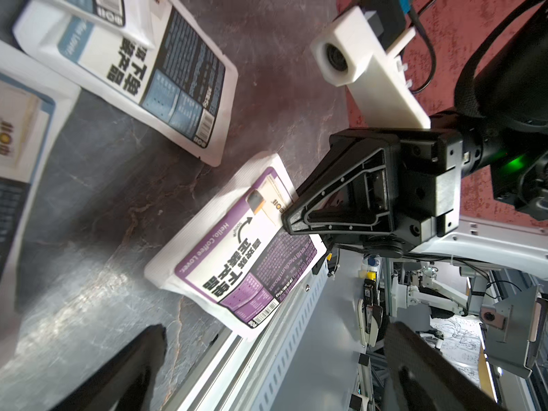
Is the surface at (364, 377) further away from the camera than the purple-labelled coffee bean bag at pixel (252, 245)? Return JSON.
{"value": true}
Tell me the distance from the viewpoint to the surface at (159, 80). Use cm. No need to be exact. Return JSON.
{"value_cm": 15}
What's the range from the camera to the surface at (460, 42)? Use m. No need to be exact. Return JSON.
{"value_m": 0.47}
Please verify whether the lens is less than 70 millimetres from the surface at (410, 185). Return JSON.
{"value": false}
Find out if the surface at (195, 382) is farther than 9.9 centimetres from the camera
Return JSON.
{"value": true}
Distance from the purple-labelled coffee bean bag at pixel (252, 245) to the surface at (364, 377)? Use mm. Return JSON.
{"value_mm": 752}
